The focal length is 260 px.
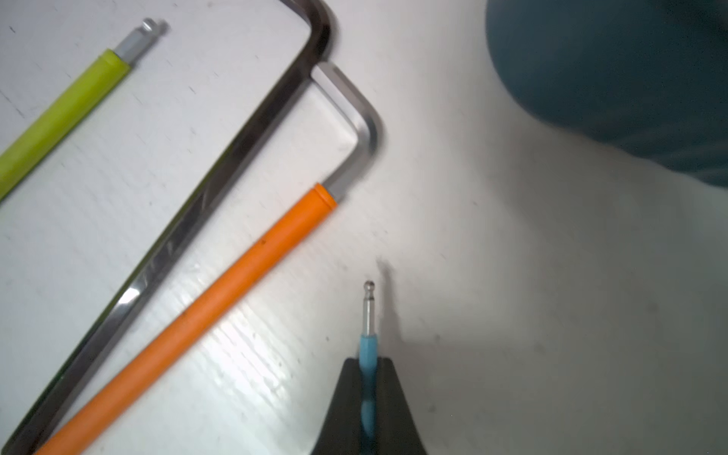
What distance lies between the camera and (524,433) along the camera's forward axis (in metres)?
0.100

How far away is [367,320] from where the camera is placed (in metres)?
0.089

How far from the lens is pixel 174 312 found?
0.316 feet

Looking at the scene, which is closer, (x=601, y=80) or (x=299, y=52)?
(x=601, y=80)

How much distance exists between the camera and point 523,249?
0.103 m

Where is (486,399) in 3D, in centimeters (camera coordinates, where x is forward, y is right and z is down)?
(10.0, 4.8, 6.4)

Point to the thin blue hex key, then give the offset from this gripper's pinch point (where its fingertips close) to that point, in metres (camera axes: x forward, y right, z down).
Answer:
[366, 342], offset (-0.009, 0.000, -0.014)

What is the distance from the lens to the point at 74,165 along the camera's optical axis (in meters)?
0.098

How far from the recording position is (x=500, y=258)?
10.3 centimetres

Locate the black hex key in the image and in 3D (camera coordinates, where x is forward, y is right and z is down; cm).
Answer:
[176,232], at (9.6, -7.1, 0.3)

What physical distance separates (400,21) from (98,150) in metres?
0.129

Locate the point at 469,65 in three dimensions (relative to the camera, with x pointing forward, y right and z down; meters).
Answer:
(0.107, 0.044, -0.062)

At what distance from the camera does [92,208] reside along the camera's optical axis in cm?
9.7

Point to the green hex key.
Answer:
(60, 117)

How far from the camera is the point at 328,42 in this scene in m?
0.103

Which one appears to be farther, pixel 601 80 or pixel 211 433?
pixel 211 433

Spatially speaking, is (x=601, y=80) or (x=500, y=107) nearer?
(x=601, y=80)

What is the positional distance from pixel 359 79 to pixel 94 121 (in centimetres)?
10.5

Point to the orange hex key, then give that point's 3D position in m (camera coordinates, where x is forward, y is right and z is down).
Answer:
[188, 315], at (0.093, -0.064, 0.031)

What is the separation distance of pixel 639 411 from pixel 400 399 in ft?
0.351

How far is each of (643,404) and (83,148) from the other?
0.790 ft
